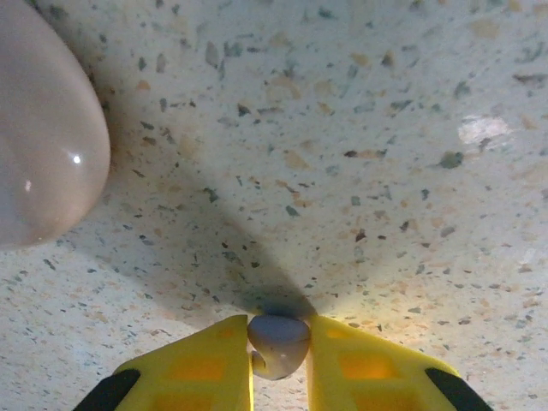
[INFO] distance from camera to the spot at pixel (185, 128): 6 cm
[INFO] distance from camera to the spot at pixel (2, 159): 5 cm
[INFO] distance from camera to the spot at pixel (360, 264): 8 cm
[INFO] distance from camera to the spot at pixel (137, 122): 6 cm
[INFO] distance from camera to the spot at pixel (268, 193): 7 cm
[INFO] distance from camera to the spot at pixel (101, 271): 9 cm
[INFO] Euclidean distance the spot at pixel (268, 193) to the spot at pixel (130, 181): 3 cm
